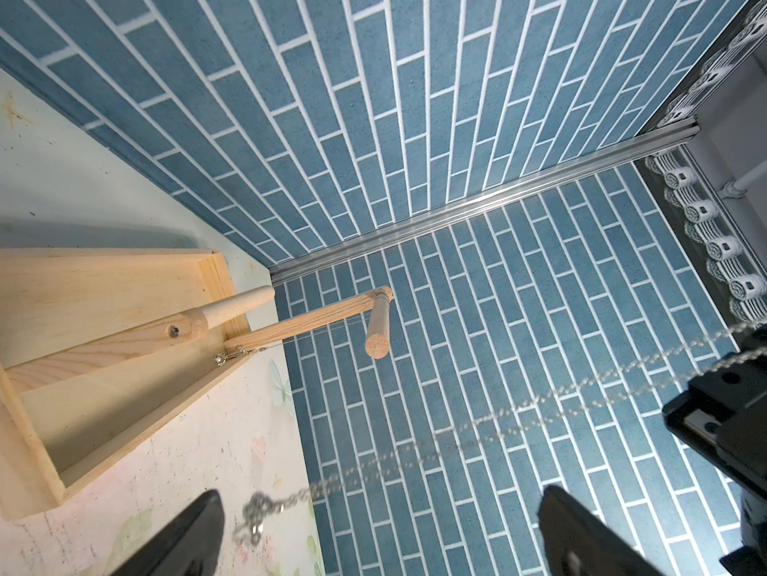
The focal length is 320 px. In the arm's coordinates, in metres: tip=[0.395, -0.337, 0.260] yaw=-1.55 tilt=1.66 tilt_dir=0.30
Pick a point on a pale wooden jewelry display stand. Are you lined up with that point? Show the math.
Pale wooden jewelry display stand: pixel (82, 298)
Spot straight below the gripper: left of the picture
Gap right in the picture ≈ -0.107 m (as if seen from straight overhead; perspective puts the point's pixel right of the landing spot)
Gap up in the picture ≈ 0.191 m
Picture right, in the arm's axes = (cos(yaw), sin(yaw)) = (cos(-1.55), sin(-1.55)) = (0.021, -1.000)
Picture up, in the arm's axes = (-sin(yaw), cos(yaw)) = (1.000, 0.021)
Move = gap right * picture right + gap up * picture up = -0.107 * (0.021, -1.000) + 0.191 * (1.000, 0.021) = (0.189, 0.111) m
Goal = tip + move = (0.395, -0.337) + (0.189, 0.111) = (0.584, -0.226) m
Length of the move = sqrt(0.189^2 + 0.111^2) = 0.219 m
Lined up (within 0.02 m)? 0.219 >= 0.02, so no
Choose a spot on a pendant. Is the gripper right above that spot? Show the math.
Pendant: pixel (230, 354)
Spot straight below the gripper: left of the picture
Gap right in the picture ≈ 0.001 m
Gap up in the picture ≈ 0.354 m
Picture right, in the arm's axes = (cos(yaw), sin(yaw)) = (cos(-1.55), sin(-1.55)) = (0.021, -1.000)
Picture up, in the arm's axes = (-sin(yaw), cos(yaw)) = (1.000, 0.021)
Move = gap right * picture right + gap up * picture up = 0.001 * (0.021, -1.000) + 0.354 * (1.000, 0.021) = (0.354, 0.006) m
Goal = tip + move = (0.395, -0.337) + (0.354, 0.006) = (0.749, -0.331) m
Length of the move = sqrt(0.354^2 + 0.006^2) = 0.354 m
Lined up (within 0.02 m)? 0.354 >= 0.02, so no
